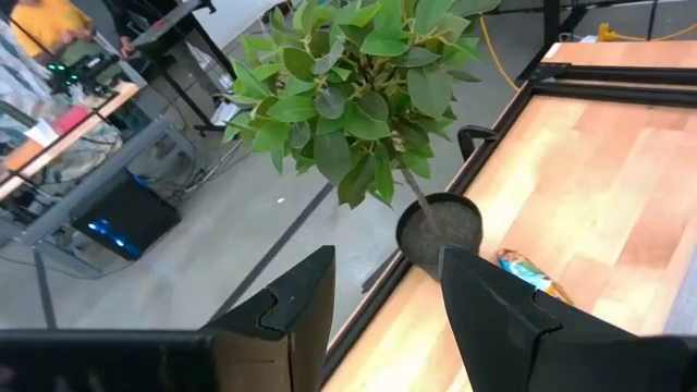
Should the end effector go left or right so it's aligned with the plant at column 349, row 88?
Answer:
left
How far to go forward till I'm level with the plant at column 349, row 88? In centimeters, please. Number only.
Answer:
16.4
